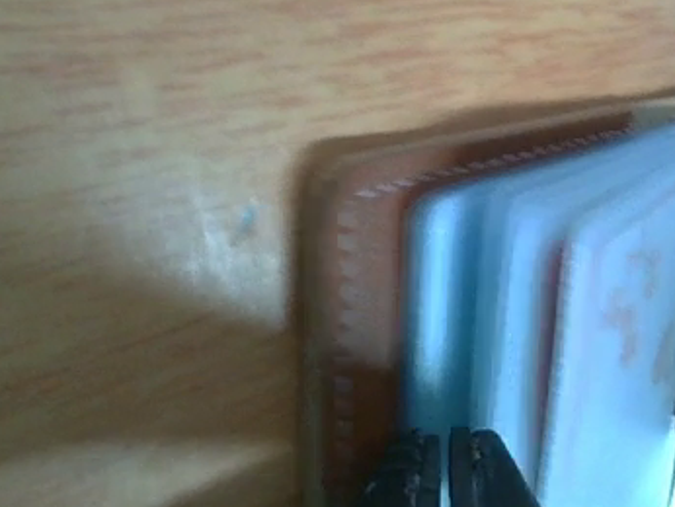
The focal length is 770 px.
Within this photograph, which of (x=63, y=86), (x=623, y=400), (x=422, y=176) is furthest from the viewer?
(x=623, y=400)

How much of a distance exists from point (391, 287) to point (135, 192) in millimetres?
32

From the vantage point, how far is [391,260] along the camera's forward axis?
0.088 m

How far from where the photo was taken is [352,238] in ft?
0.276

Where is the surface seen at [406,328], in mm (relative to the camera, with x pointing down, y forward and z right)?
(9, 92, 8)

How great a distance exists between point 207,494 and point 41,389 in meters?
0.024

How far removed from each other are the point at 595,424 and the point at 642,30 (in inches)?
2.37

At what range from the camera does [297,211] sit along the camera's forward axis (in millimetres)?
81

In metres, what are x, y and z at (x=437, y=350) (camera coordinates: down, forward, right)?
(0.012, 0.093, 0.012)

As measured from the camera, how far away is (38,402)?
0.071 metres

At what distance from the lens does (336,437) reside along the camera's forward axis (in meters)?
0.093

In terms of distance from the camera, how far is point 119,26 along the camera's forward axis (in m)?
0.064

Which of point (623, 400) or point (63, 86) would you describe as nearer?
point (63, 86)

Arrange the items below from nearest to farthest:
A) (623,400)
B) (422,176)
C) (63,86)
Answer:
(63,86), (422,176), (623,400)

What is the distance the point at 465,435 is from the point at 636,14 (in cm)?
6.6

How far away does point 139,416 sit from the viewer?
3.05 inches

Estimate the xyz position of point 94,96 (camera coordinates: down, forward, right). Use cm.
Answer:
(-1.3, 6.5, -2.0)

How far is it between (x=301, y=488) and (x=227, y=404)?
1.8cm

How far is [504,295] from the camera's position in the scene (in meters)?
0.091

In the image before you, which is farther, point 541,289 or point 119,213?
point 541,289

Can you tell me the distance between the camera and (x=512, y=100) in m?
0.096

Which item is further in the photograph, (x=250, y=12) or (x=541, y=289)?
(x=541, y=289)

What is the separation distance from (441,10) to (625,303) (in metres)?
0.051
